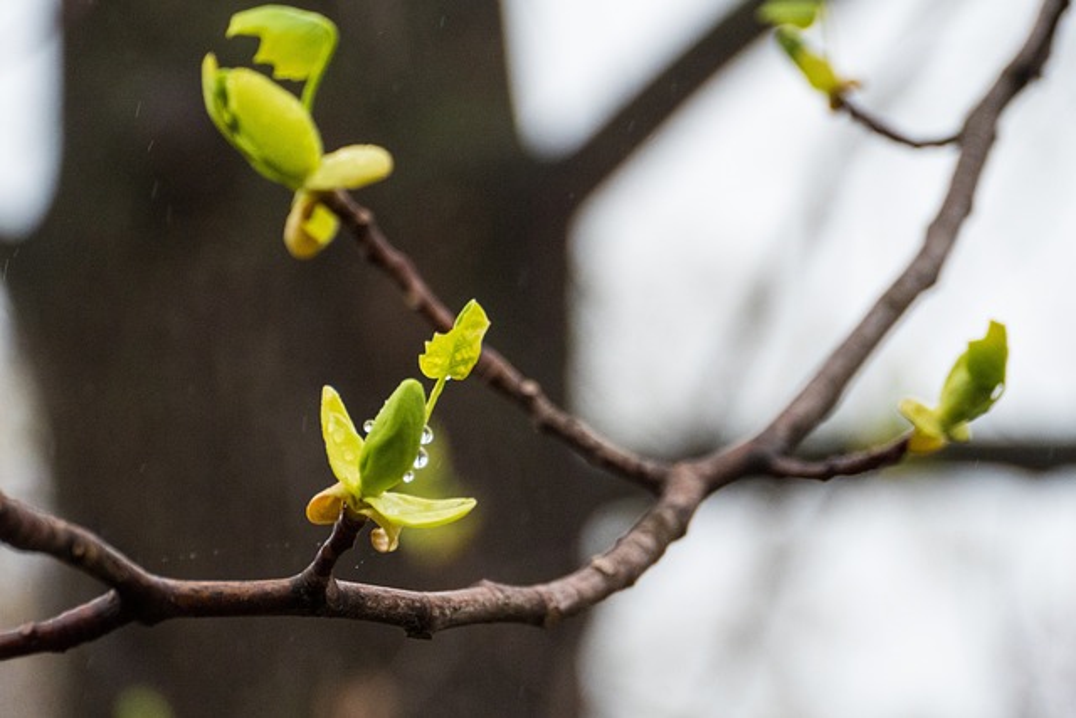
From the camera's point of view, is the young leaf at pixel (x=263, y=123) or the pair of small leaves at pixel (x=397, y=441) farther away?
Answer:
The young leaf.
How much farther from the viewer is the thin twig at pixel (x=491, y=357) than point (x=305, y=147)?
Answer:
About 6.6 cm.
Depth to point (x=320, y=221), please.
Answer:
About 33.2 cm.
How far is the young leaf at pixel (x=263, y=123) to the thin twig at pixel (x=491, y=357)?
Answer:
About 8.8 cm.
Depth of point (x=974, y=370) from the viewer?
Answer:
About 31.1 cm.
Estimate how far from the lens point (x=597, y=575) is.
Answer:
About 29.0 cm.
